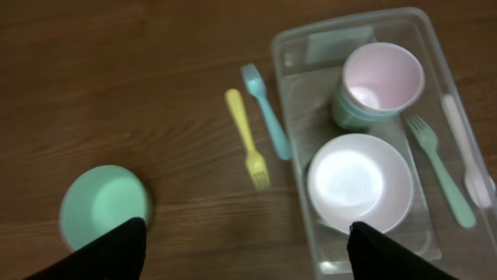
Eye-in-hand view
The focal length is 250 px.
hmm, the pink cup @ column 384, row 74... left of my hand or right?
right
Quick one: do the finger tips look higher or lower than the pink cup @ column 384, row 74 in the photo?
lower
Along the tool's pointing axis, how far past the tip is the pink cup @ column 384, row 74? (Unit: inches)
roughly 7.8 in
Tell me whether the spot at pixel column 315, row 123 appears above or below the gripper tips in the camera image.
above
